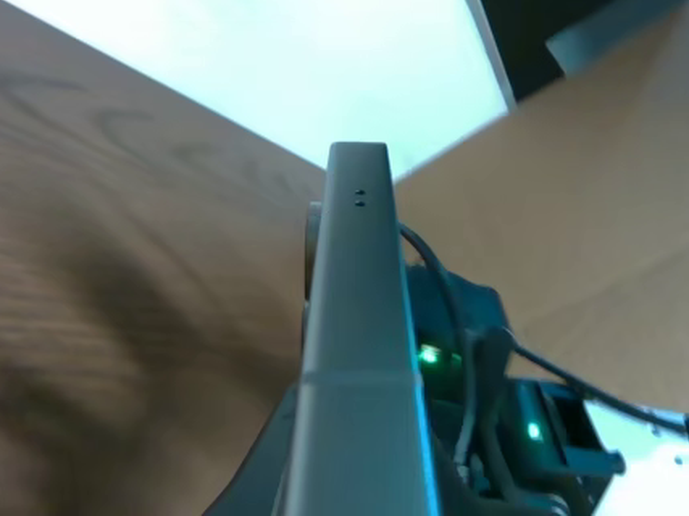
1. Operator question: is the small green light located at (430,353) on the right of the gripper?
Yep.
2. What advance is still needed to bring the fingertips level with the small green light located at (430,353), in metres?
0.112 metres.
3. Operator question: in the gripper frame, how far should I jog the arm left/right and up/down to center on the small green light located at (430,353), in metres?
Right: 0.030 metres and down: 0.080 metres.
